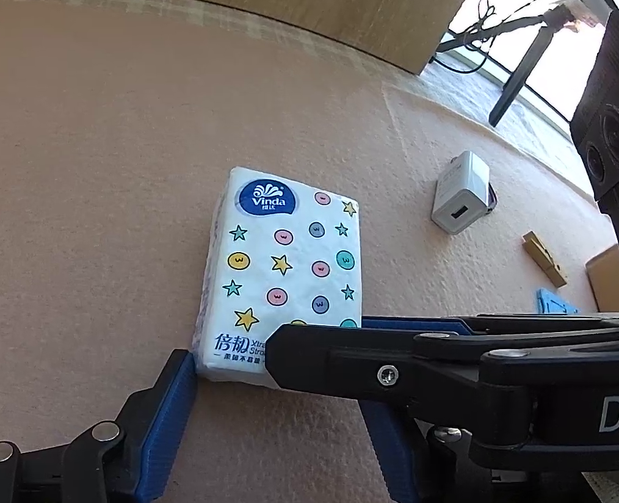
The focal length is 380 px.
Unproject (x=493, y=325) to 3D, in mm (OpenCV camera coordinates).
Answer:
(66, 26, 121)

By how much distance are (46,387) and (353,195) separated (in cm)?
17.6

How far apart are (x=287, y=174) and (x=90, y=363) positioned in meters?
0.131

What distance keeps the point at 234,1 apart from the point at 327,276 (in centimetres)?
26.7

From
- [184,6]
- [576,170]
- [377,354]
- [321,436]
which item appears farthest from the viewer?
[576,170]

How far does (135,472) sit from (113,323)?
6.8 cm

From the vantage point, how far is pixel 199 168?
17.0cm

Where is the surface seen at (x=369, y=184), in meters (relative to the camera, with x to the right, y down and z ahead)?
(0.036, -0.040, 0.220)

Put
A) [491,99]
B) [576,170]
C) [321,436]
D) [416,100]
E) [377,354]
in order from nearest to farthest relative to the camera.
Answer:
1. [377,354]
2. [321,436]
3. [416,100]
4. [491,99]
5. [576,170]

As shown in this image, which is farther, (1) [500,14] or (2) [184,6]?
(1) [500,14]

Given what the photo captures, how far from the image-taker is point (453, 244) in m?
0.232

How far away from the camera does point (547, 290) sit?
0.262m

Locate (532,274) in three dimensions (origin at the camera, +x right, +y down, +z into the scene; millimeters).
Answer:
(183, 17, 269)

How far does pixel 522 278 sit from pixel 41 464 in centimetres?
30.2

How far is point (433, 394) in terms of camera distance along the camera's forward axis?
0.070 m

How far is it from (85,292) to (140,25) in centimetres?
19.8

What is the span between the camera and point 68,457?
0.060 metres

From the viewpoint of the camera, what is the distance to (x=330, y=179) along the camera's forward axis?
0.206 meters

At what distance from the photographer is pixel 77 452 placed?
0.062 m

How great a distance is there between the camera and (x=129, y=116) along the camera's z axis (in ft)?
0.546

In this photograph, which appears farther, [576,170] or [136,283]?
[576,170]

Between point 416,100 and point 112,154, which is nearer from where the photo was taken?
point 112,154

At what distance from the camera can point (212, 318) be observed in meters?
0.108
